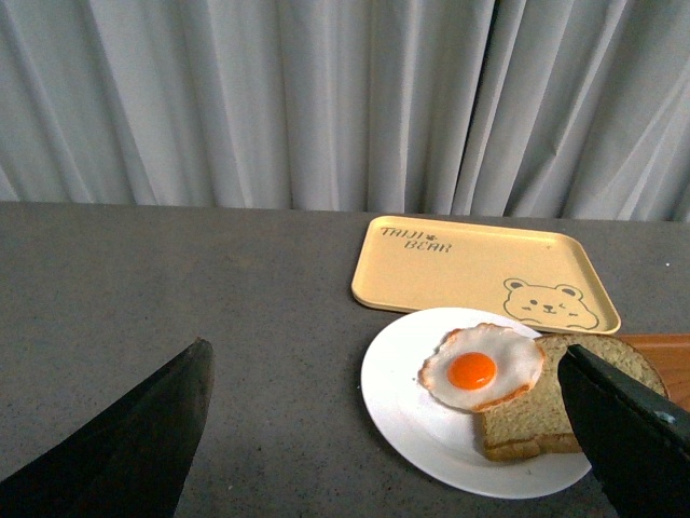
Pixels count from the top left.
How far am I from the plate at pixel column 404, row 409, measured at the fingertips? Tell me briefly. Answer: roughly 294 mm
